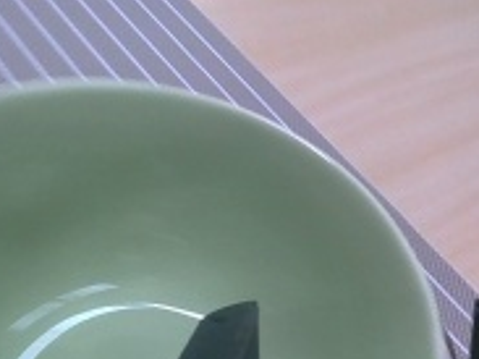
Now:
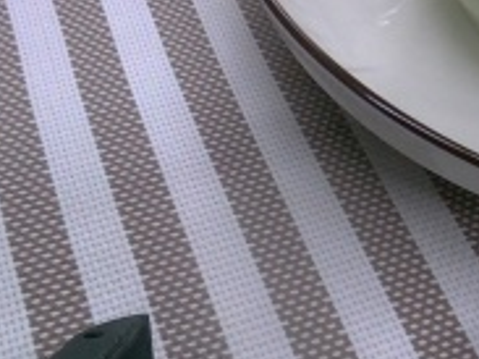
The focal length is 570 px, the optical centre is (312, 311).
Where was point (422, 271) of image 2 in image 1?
out of view
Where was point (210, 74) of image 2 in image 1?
out of view
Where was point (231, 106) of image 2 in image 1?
out of view
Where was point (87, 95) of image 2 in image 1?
out of view
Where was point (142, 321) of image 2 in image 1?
on the gripper
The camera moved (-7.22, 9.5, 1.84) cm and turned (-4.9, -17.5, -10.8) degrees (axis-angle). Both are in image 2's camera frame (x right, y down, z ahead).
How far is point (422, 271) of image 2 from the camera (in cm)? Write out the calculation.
Same point in image 1: out of view, so can't triangulate
Estimated depth ≈ 12.1 cm
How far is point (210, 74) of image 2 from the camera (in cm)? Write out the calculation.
Same point in image 1: out of view, so can't triangulate
Estimated depth ≈ 14.0 cm
